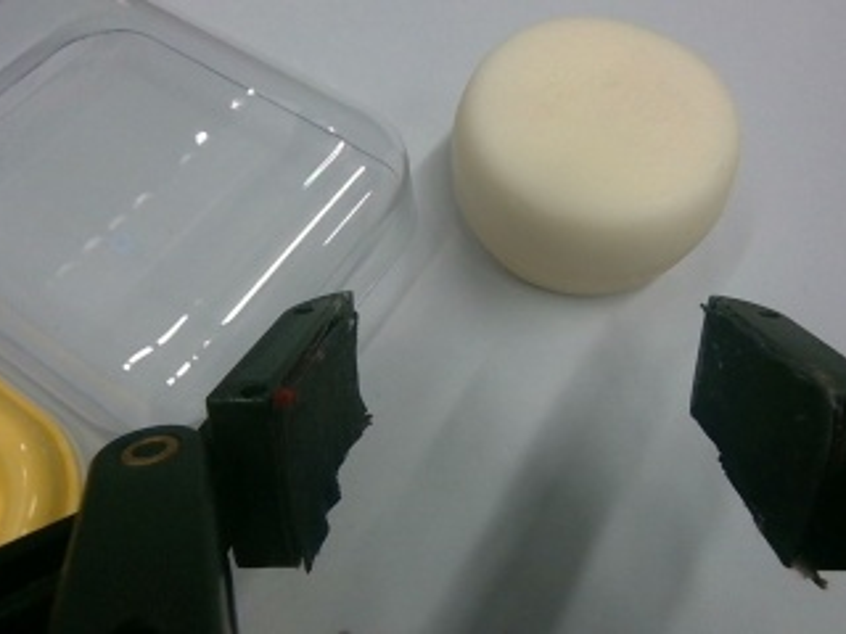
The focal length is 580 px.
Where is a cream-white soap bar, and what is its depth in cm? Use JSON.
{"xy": [598, 133], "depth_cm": 12.2}
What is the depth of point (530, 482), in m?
0.130
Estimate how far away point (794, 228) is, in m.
0.157
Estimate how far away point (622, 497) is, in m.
0.128
